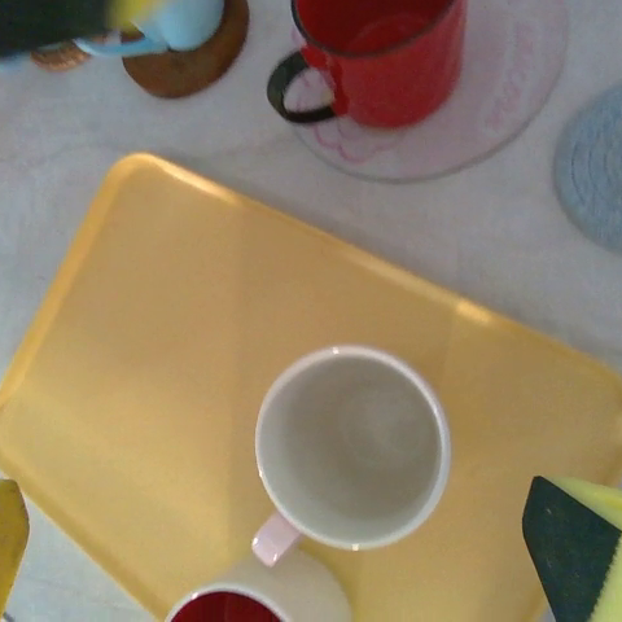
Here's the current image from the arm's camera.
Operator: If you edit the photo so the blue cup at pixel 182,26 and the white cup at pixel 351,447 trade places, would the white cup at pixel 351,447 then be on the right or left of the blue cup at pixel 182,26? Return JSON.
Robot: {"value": "left"}
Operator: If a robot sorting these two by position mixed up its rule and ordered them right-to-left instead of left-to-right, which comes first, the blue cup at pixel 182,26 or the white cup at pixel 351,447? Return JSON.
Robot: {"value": "the white cup"}
